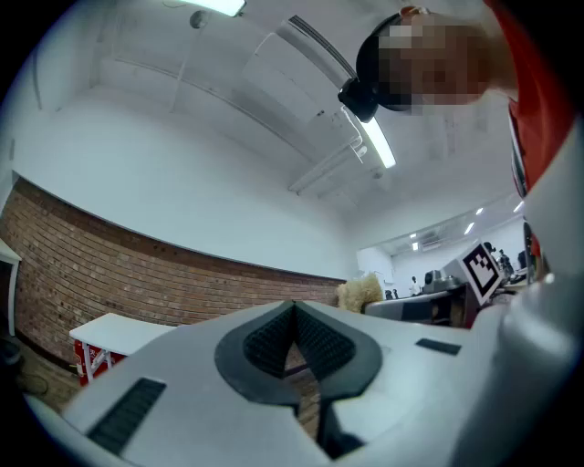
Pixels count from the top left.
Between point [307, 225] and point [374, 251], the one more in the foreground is point [307, 225].
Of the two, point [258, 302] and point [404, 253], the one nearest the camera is point [258, 302].
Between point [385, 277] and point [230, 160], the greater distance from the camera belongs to point [385, 277].
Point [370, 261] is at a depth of 12 feet.
